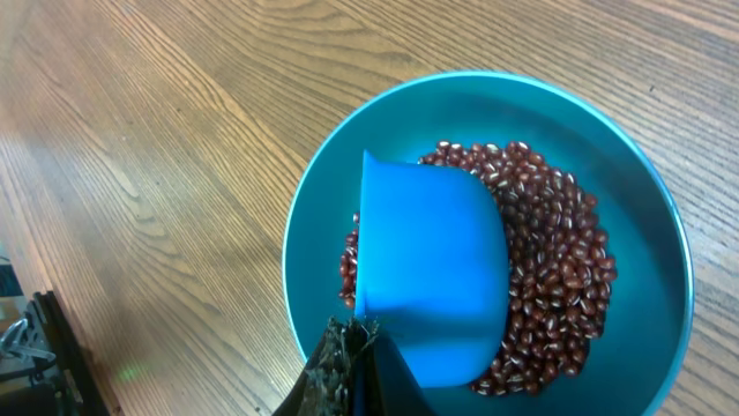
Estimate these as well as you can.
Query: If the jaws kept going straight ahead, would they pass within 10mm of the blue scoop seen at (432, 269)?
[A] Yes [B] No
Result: B
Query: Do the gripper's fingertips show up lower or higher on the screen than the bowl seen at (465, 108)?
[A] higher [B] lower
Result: B
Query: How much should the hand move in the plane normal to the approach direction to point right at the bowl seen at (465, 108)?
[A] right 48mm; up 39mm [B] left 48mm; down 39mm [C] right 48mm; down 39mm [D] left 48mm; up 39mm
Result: A
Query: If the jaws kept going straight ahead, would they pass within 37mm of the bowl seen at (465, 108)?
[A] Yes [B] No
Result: B
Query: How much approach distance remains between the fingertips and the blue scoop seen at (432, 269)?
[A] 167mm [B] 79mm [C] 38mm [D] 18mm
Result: D
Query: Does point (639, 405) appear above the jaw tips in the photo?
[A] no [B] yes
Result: A
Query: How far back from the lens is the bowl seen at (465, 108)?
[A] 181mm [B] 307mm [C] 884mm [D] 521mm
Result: A
